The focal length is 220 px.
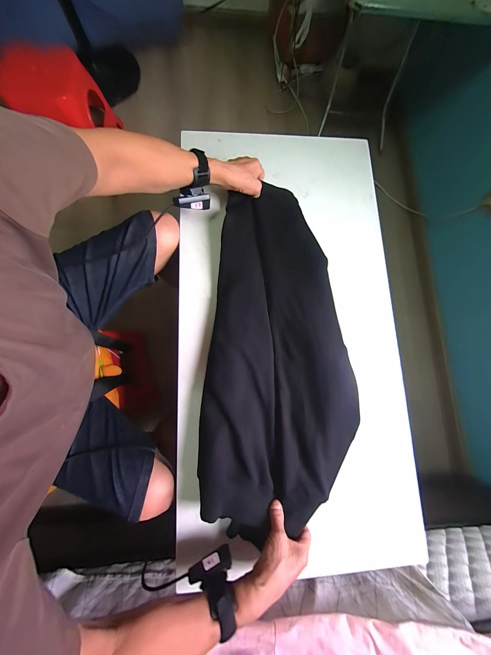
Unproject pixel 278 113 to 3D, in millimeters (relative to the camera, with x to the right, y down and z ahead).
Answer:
(168, -1095, 1120)

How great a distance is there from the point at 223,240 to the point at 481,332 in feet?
4.398

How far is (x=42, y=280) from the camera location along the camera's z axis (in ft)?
0.867

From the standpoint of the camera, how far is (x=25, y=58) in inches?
28.13

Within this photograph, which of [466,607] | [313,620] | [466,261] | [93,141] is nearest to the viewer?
[93,141]

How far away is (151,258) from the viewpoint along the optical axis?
19.20 inches

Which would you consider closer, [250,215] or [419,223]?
[250,215]

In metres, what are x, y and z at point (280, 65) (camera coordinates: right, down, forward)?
(0.172, -1.279, 1.067)

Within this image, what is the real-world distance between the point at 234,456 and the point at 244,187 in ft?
1.780

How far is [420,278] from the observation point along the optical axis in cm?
119.6

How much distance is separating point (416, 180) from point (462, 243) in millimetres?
404

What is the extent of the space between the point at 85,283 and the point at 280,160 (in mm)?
548

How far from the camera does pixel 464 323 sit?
1.099 meters

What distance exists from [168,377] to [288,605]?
0.586m

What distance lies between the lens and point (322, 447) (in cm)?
42.9

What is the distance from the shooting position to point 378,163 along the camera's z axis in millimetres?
1177

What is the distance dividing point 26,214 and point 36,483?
0.288m

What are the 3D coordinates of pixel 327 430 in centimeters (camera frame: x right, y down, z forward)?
(16.2, 20.3, 43.0)

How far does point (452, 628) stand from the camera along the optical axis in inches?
13.75

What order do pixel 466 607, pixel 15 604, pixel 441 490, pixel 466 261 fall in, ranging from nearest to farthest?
pixel 15 604
pixel 466 607
pixel 441 490
pixel 466 261

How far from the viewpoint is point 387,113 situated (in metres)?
1.014

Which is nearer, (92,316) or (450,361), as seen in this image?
(92,316)
